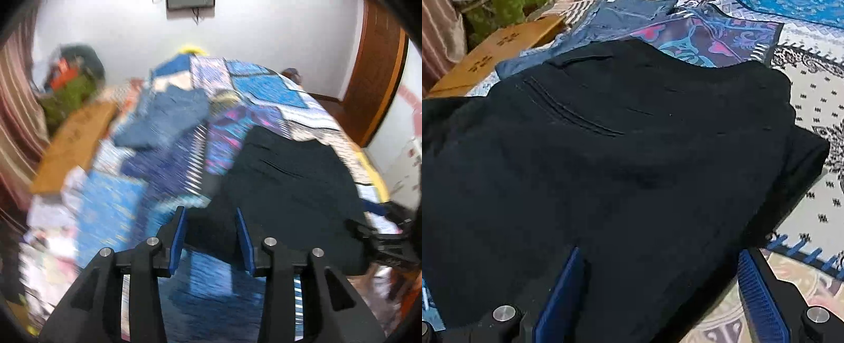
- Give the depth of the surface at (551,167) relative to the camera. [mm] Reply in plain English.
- It's roughly 158 millimeters from the lens.
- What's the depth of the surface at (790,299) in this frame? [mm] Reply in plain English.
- The depth is 76 millimeters.
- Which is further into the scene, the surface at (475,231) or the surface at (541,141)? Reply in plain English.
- I think the surface at (541,141).
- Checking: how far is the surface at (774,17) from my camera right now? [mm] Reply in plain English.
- That's 369 millimeters.
